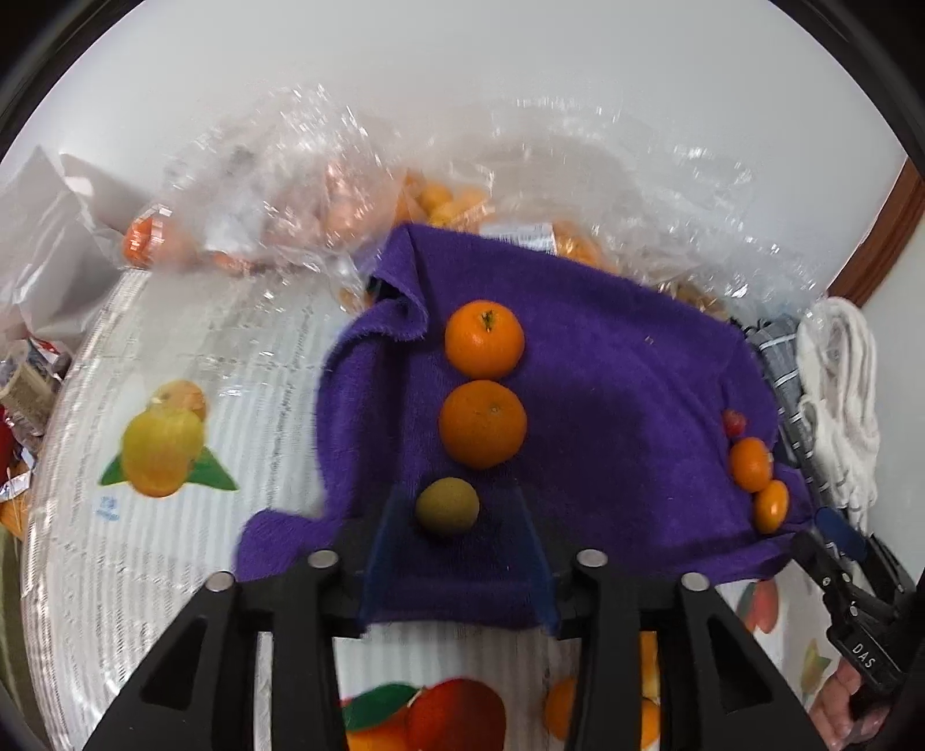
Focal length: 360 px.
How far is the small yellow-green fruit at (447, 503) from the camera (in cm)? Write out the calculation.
True size: about 2.3 cm
Endpoints: (447, 477), (447, 535)
Apparent size = 535 - 477 = 58 px
Depth = focal length * true size / apparent size = 360 * 2.3 / 58 = 14.3 cm
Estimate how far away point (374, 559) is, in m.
0.08
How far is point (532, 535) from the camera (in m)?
0.08
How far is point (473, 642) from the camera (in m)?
0.13
